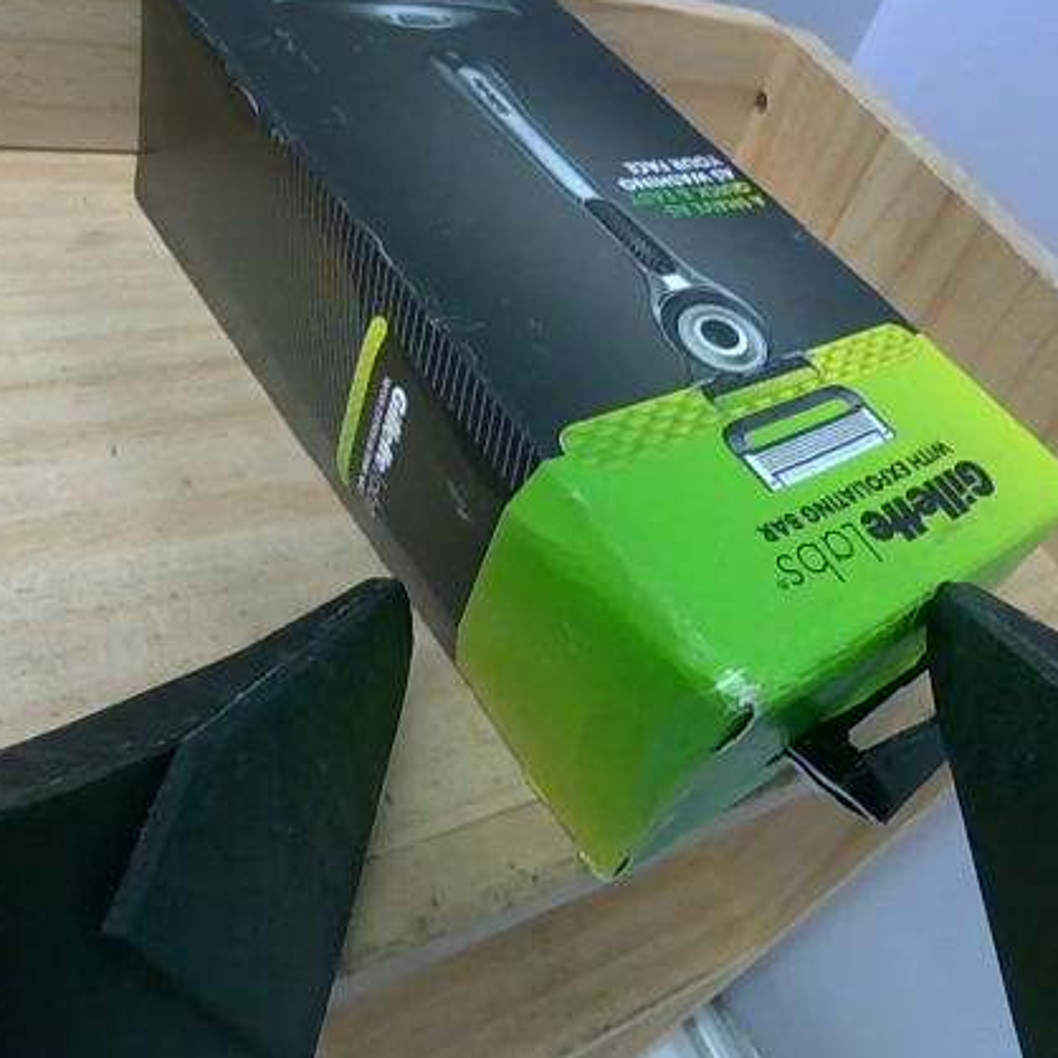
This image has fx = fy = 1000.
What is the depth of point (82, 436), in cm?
17.4
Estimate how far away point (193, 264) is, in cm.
20.6
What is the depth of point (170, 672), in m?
0.151
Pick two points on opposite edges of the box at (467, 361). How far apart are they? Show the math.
Physical span ≈ 9.8 cm
Edges: (323, 465), (735, 171)
Span in pixels = √((735 − 323)² + (465 − 171)²) = 506 px
